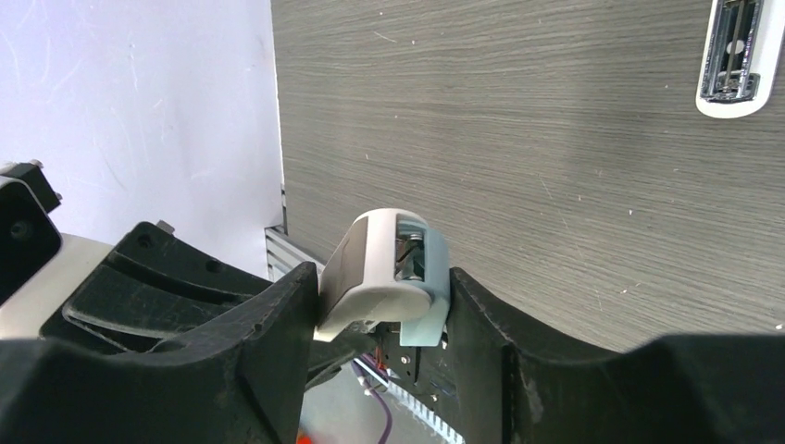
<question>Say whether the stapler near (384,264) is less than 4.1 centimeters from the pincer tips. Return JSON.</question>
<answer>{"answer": true}</answer>
